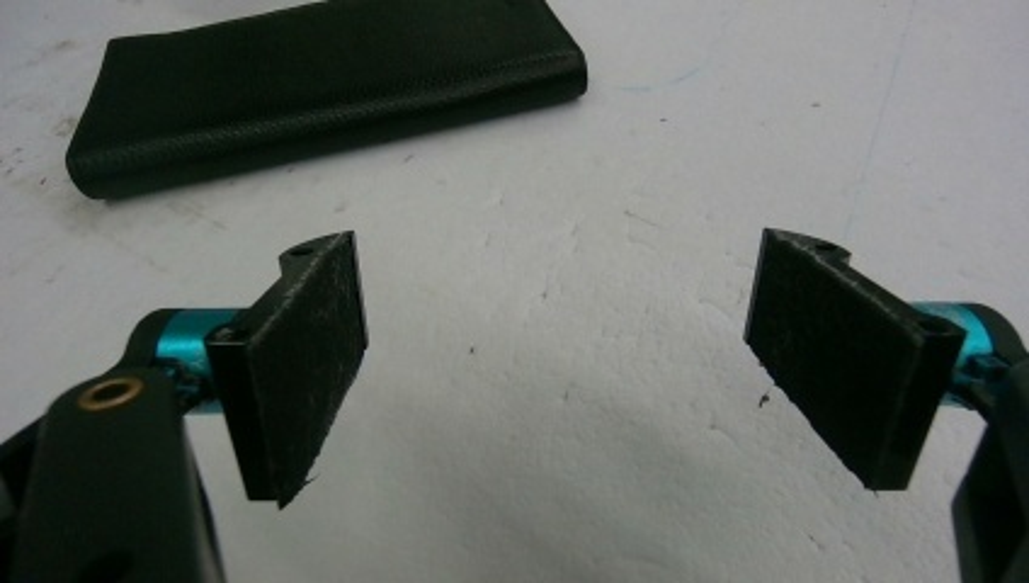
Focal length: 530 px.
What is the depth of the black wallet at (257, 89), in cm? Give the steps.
Real size: about 18.0 cm
Endpoints: (79, 125), (562, 29)
Apparent size = sqrt((562 - 79)^2 + (125 - 29)^2) = 492 px
Depth = focal length * real size / apparent size = 530 * 18.0 / 492 = 19.4 cm
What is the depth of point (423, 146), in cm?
19.9
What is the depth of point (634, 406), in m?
0.134
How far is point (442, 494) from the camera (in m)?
0.124
